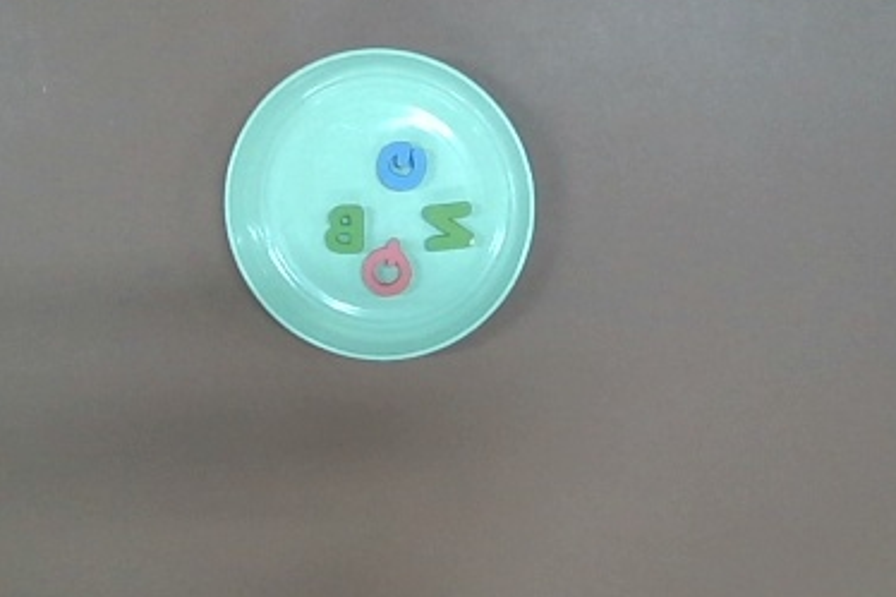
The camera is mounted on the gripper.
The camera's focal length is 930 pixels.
Side to side, the width of the mint green plate at pixel [379, 176] is about 19.7 centimeters.
Relative to the camera, the mint green plate at pixel [379, 176] sits at a depth of 61.0 centimeters.
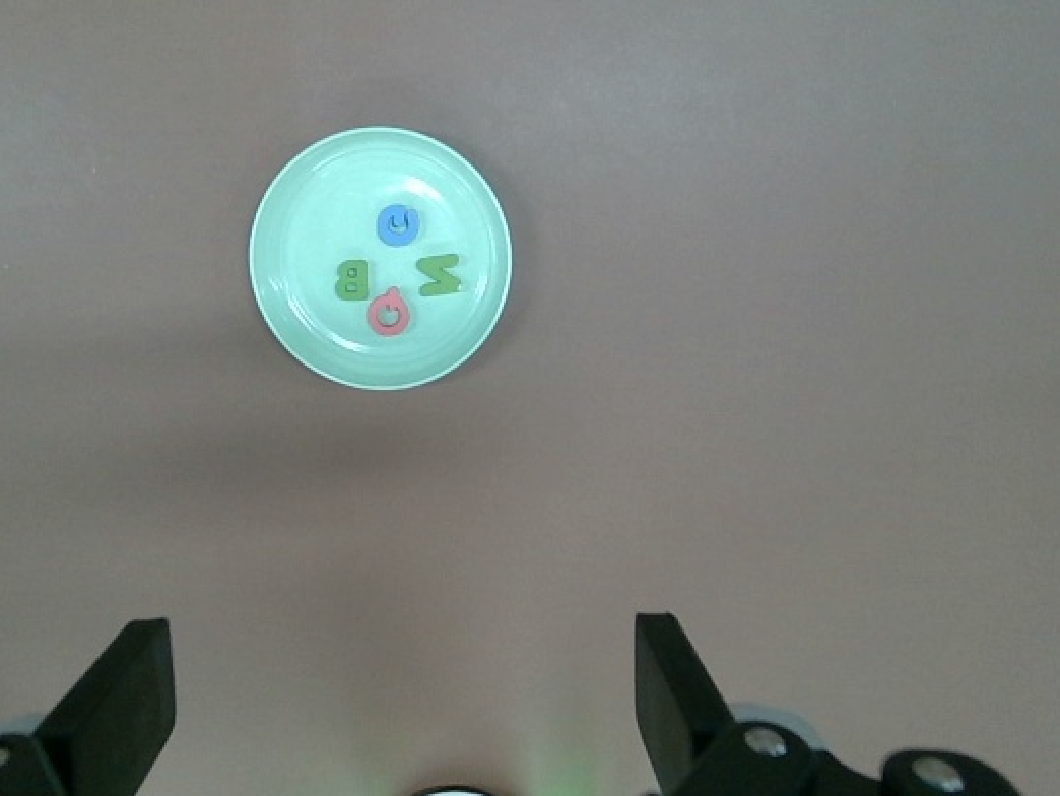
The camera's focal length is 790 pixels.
Relative to the camera, the mint green plate at pixel [380, 254] sits at a depth of 61.5 centimeters.
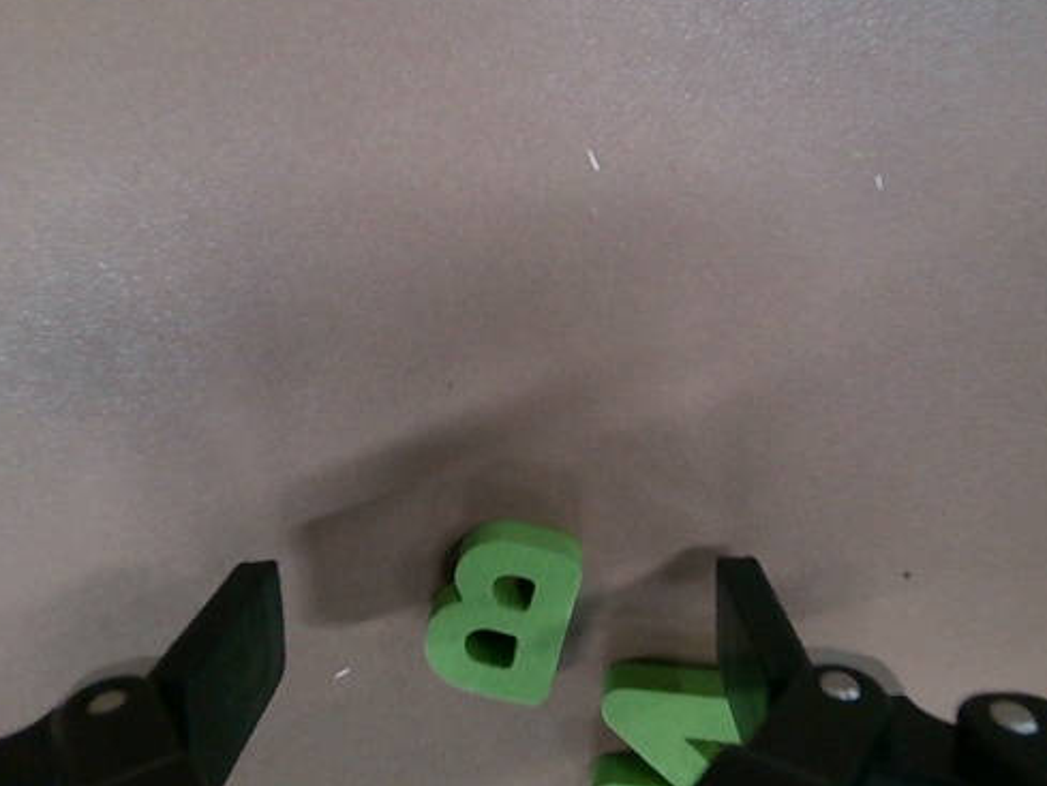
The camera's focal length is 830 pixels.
Relative to the camera, the green letter at pixel [497, 624] sits at a depth of 15.3 centimeters.
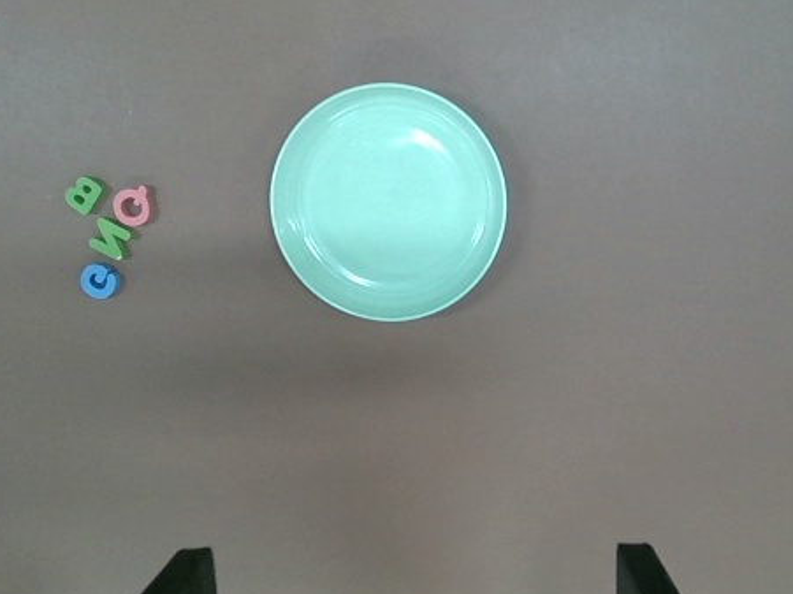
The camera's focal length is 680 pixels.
Relative to the camera, the mint green plate at pixel [389, 197] sits at a depth of 59.0 centimeters.
